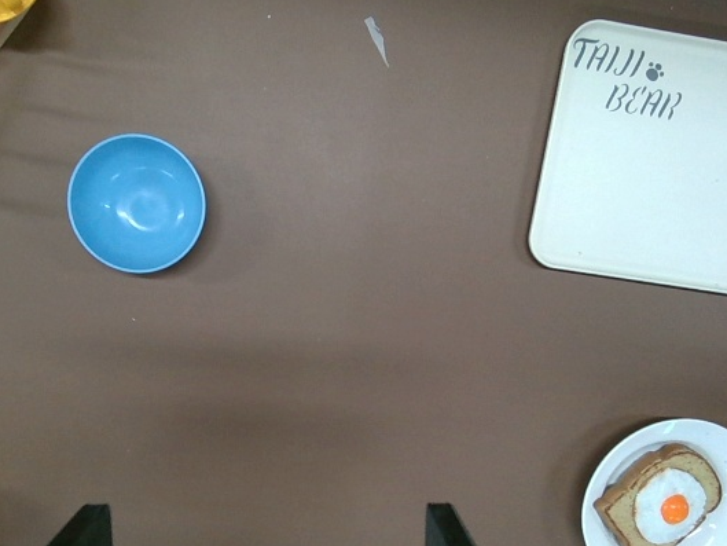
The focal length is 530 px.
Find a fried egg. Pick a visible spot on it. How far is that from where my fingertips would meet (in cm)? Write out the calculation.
Where the fingertips would meet: at (271, 514), depth ≈ 16.4 cm
Fried egg: at (671, 502), depth ≈ 61.7 cm
Forward = object depth - fingertip depth = 61.7 - 16.4 = 45.3 cm
Right of the fingertips ≈ 44.0 cm
Down from the fingertips ≈ 16.0 cm
Straight-line distance = √(forward² + right² + down²) = √(45.3² + 44.0² + 16.0²) = 65.1 cm
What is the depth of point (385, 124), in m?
0.574
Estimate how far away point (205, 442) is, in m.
0.615
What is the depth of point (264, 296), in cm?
59.5
